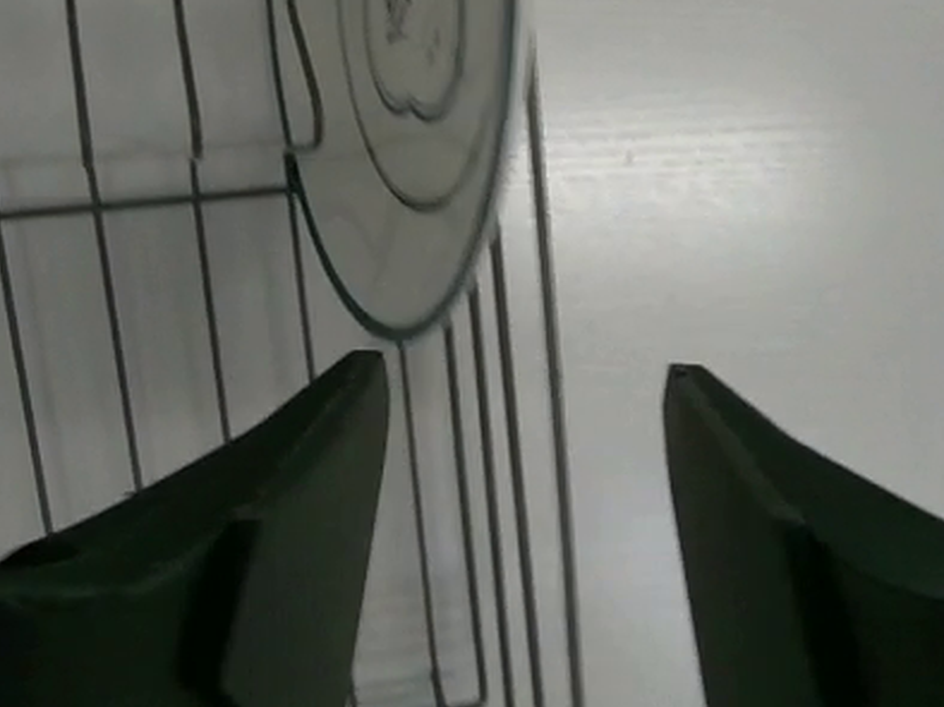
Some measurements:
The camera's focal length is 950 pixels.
How far do the fingertips need to slide left or right to match up with the dish rack @ x=25, y=305? Use a full sentence.
The lateral move that lines the hand up with the dish rack @ x=25, y=305 is 165 millimetres left.
What's the approach-axis offset to the dish rack @ x=25, y=305 from the fingertips? Use a full sentence.
The approach depth from the fingertips to the dish rack @ x=25, y=305 is about 109 millimetres.
